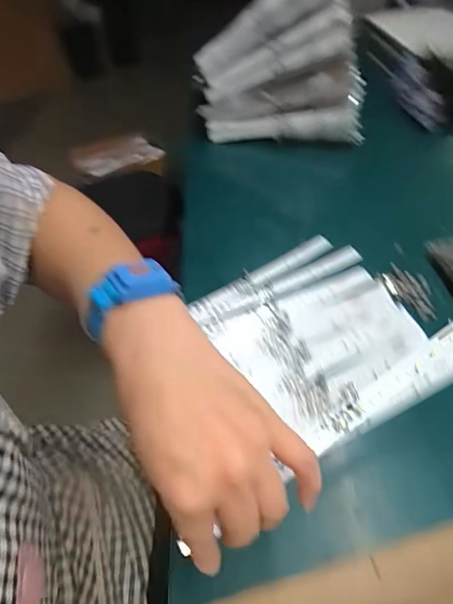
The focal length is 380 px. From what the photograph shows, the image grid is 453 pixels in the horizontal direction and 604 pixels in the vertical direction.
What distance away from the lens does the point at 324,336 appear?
1.396 ft

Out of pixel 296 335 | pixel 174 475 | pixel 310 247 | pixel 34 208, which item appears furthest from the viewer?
pixel 310 247

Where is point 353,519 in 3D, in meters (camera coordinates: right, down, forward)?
(0.127, 0.216, 0.389)

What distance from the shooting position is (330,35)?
757 mm

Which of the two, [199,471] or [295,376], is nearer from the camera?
[199,471]

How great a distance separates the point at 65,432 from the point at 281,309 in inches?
11.44

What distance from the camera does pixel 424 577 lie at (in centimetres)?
27.5

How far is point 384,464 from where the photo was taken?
0.41 meters

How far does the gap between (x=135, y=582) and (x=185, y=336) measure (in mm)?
269

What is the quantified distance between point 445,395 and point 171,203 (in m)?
0.90

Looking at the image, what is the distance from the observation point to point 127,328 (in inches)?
9.04

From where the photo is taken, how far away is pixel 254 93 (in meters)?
0.78

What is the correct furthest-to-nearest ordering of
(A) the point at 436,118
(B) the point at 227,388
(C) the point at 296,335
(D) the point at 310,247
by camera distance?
(A) the point at 436,118
(D) the point at 310,247
(C) the point at 296,335
(B) the point at 227,388

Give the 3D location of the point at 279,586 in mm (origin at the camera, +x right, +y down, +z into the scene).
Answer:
(38, 201, 280)

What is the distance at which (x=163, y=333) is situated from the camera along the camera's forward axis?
23.2cm

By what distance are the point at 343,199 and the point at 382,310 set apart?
1.847 ft

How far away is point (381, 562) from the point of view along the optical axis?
0.28m

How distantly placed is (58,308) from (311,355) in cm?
49.6

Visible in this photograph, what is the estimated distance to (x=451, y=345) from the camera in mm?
320

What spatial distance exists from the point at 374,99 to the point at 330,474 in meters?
0.89

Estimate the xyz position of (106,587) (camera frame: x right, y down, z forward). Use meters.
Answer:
(-0.098, 0.233, 0.326)

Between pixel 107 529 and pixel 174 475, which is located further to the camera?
pixel 107 529

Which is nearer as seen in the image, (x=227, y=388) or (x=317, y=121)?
(x=227, y=388)
